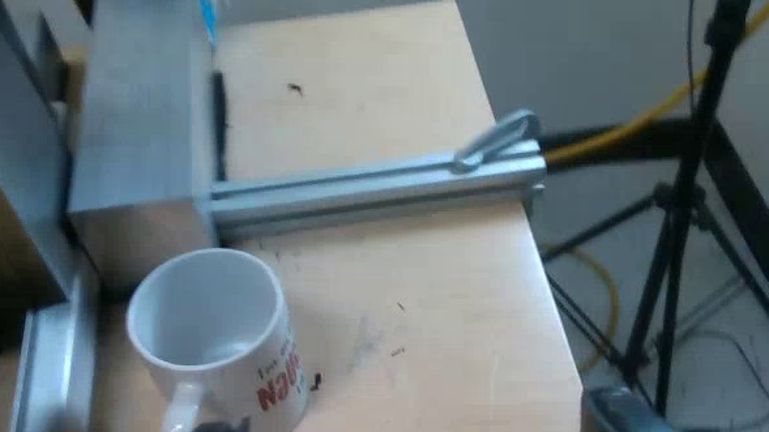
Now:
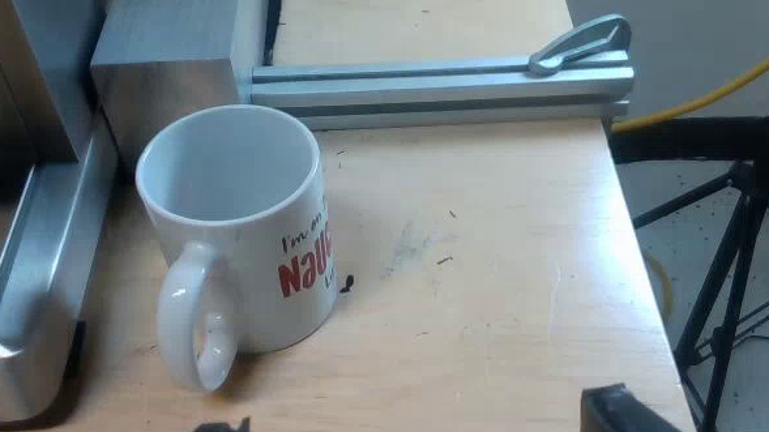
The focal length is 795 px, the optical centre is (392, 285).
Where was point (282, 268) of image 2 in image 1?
[260, 390]
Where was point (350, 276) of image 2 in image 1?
[317, 374]
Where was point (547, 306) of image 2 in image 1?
[489, 386]
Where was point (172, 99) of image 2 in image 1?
[145, 233]
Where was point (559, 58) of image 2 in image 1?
[479, 154]
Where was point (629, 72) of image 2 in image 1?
[541, 162]
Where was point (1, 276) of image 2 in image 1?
[20, 420]
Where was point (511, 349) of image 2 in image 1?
[461, 430]
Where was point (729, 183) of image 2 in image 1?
[654, 203]
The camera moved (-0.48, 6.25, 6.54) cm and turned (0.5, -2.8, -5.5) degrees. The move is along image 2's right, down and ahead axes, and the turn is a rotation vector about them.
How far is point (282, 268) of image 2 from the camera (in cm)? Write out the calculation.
Same point in image 1: (260, 390)
Lens distortion: small
Without the rotation = (260, 390) rotated by (-0.5, 2.8, 5.5) degrees = (290, 385)
Parallax in y = 385 - 268 = 117 px
Pixels from centre = 385 - 285 = 100 px
Depth = (focal length * move down - pixels from centre * move ahead) / parallax = (795 * 6.25 - 100 * 6.54) / 117 = (4968.75 - 654) / 117 = 4314.75 / 117 = 36.9 cm
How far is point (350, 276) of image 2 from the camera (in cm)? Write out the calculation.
Same point in image 1: (317, 374)
Lens distortion: small
Without the rotation = (317, 374) rotated by (-0.5, 2.8, 5.5) degrees = (347, 375)
Parallax in y = 375 - 276 = 99 px
Pixels from centre = 375 - 285 = 90 px
Depth = (focal length * move down - pixels from centre * move ahead) / parallax = (795 * 6.25 - 90 * 6.54) / 99 = (4968.75 - 588.6) / 99 = 4380.15 / 99 = 44.2 cm
